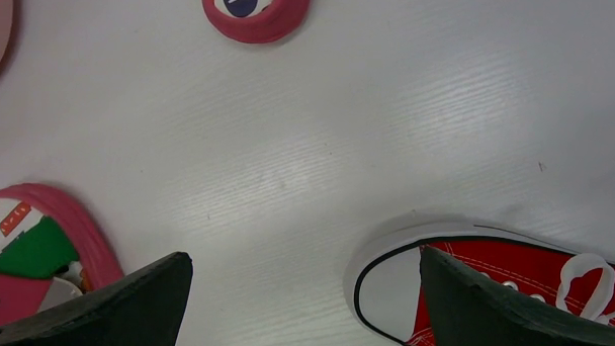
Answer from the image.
Input: Is the flip-flop @ <257, 1> beyond where the jaws end up after a 40 cm advance along their pointing direction? True or false?
Output: false
Input: Horizontal alignment with the red canvas sneaker @ <596, 289> requires moving which way, left or right?
Output: right
Input: In gripper-forward terms, how far away is the red canvas sneaker @ <596, 289> from the tips (centimetres)?
Output: 2.1 cm
Input: How far to the left or right of where the gripper is pointing is the flip-flop @ <257, 1> (centimetres)?
Output: left by 3.5 cm
